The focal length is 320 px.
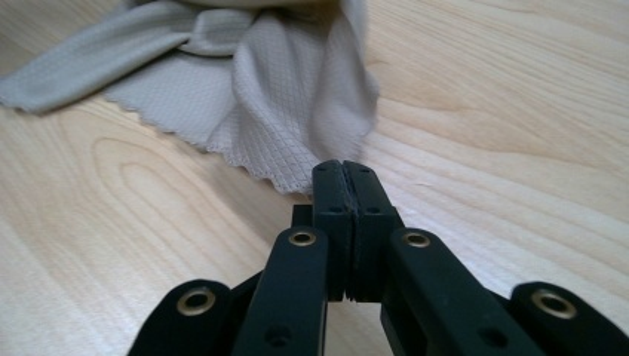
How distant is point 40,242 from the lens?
0.127 m

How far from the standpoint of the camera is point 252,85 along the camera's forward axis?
5.40 inches

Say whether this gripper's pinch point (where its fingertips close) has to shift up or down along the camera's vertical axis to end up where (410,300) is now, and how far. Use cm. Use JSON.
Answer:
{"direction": "down", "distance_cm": 1.6}

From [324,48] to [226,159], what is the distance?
0.072m

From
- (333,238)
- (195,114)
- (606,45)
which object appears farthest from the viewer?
(606,45)

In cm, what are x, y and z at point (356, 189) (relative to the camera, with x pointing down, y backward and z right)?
(0.3, -8.7, 1.2)

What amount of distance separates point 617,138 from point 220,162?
0.184m

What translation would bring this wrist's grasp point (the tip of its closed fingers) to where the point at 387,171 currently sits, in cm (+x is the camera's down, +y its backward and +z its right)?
(-0.9, -2.9, 2.4)

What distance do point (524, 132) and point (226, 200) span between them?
141 mm

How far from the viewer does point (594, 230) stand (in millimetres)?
128

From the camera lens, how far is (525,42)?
0.606 ft

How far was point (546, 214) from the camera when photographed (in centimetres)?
13.2

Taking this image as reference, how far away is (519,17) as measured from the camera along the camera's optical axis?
19.6 cm

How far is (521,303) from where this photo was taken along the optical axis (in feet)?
0.182

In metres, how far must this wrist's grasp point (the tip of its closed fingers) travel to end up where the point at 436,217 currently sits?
0.046

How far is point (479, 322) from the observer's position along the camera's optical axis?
49 mm

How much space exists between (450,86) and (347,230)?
0.410ft

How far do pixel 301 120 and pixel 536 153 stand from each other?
10.8 centimetres

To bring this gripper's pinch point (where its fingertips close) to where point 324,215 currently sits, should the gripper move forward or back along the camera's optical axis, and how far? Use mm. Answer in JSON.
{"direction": "back", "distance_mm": 36}

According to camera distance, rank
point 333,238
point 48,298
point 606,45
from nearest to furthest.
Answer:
1. point 333,238
2. point 48,298
3. point 606,45

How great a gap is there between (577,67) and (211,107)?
19.6 cm

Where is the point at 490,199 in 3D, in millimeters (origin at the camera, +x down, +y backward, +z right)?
(9, -135, 74)

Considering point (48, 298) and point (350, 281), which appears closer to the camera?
point (350, 281)

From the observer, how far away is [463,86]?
6.59 inches

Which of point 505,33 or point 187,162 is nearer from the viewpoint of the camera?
point 187,162

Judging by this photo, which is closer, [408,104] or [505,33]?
[408,104]

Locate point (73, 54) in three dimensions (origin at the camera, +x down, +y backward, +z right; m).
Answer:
(-0.065, -0.167, -0.126)
